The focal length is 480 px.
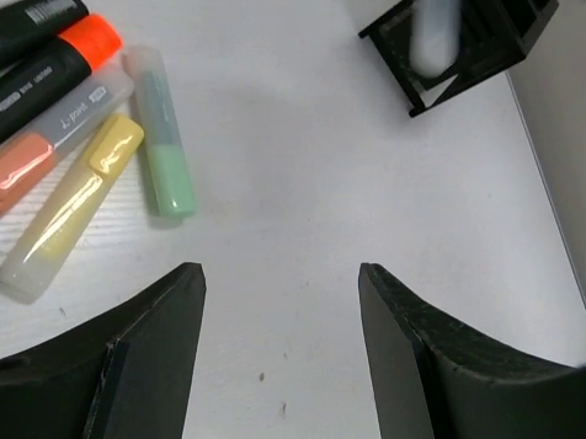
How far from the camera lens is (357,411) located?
36.0cm

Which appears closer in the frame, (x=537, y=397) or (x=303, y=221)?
(x=537, y=397)

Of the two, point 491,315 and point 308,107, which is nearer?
point 308,107

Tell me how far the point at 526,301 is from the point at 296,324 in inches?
14.23

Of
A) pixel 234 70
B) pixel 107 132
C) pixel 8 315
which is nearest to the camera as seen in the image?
pixel 8 315

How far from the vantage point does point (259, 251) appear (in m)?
0.343

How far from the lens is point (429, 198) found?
19.63 inches

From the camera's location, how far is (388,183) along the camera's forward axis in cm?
46.2

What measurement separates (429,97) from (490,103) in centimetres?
20.2

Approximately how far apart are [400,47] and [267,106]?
0.624ft

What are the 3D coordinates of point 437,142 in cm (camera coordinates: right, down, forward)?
(16.3, -8.7, 54.1)

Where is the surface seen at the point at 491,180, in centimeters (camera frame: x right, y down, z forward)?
(25.0, -4.9, 60.1)

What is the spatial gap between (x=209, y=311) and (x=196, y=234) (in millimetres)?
51

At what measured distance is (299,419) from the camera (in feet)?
1.068

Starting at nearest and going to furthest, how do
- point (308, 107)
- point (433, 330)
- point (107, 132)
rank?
1. point (433, 330)
2. point (107, 132)
3. point (308, 107)

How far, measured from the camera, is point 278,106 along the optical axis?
0.395m

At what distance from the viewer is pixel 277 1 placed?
1.411 ft

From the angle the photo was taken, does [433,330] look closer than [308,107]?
Yes

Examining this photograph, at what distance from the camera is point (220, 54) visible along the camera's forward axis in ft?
1.216

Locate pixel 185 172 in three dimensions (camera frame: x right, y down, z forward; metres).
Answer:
(-0.068, -0.030, 0.306)

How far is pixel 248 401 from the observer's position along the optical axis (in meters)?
0.305

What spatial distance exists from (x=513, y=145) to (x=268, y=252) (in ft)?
1.577
